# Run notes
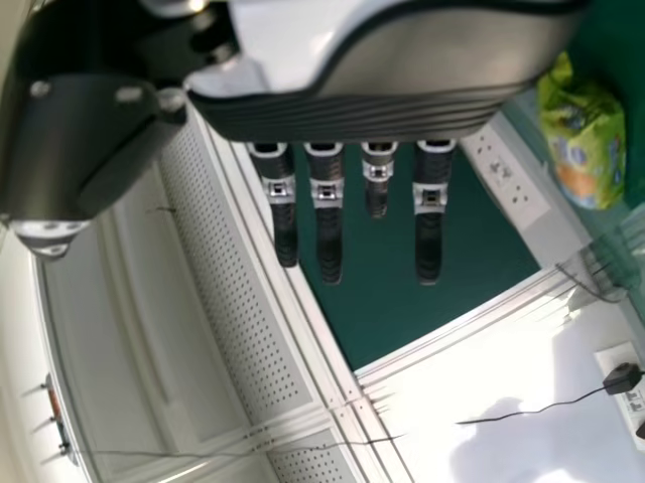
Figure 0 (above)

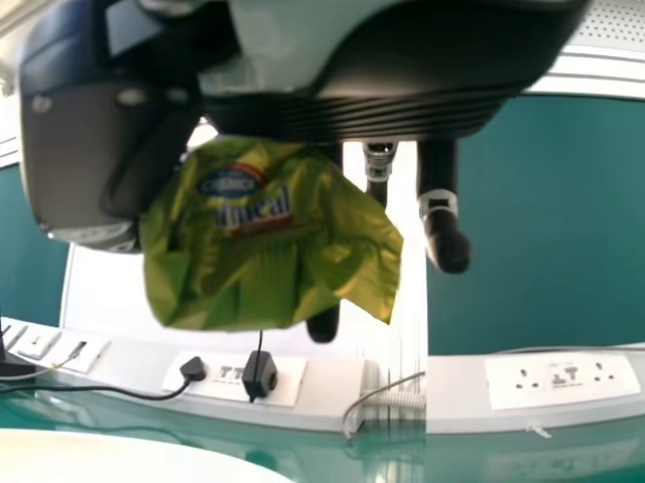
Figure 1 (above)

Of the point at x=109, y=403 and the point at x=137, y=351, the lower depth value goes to the point at x=109, y=403.
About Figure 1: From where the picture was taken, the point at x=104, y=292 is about 70 cm away.
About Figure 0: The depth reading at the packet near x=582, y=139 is 20 cm.
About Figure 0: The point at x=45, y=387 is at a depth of 63 cm.
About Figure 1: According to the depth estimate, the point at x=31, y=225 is 81 cm from the camera.
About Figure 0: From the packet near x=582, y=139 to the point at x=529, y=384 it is 62 cm.
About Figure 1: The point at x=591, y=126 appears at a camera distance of 60 cm.
